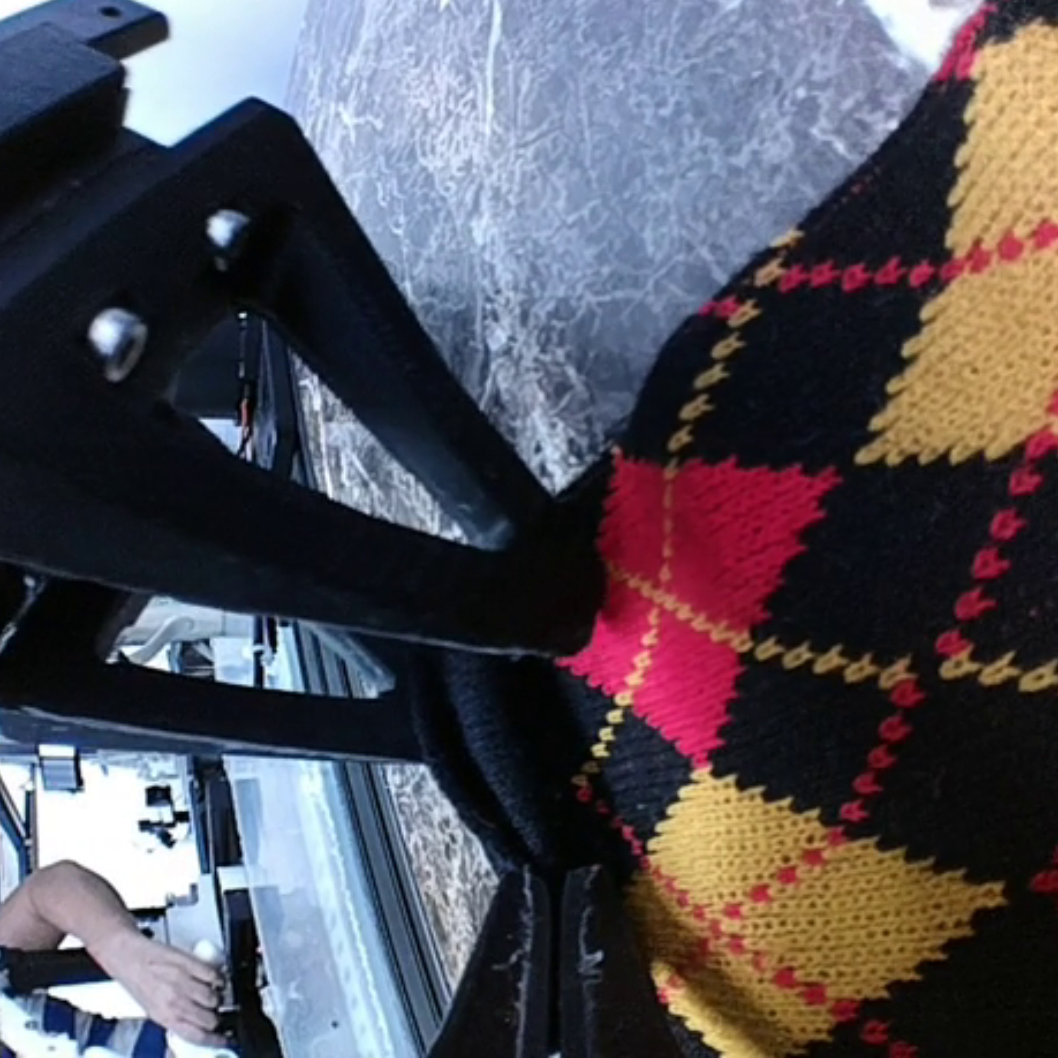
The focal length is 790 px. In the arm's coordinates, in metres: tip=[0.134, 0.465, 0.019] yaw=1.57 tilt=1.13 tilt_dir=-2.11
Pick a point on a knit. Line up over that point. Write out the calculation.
Knit: pixel (939, 688)
Going straight down, the gripper lands at: (590, 898)
Error right in the image ≈ 0.051 m
Error up in the image ≈ 0.037 m
Image right, in the arm's axes = (cos(yaw), sin(yaw)) = (cos(1.57), sin(1.57)) = (0.001, 1.000)
Image up, in the arm's axes = (-sin(yaw), cos(yaw)) = (-1.000, 0.001)
Move = error right · image right + error up · image up = 0.051 · (0.001, 1.000) + 0.037 · (-1.000, 0.001) = (-0.037, 0.051) m
New position = tip + move = (0.134, 0.465) + (-0.037, 0.051) = (0.097, 0.516) m
Distance to move = √((-0.037)² + 0.051²) = 0.063 m
Lined up before the move (within 0.02 m)? 0.063 ≥ 0.02, so no
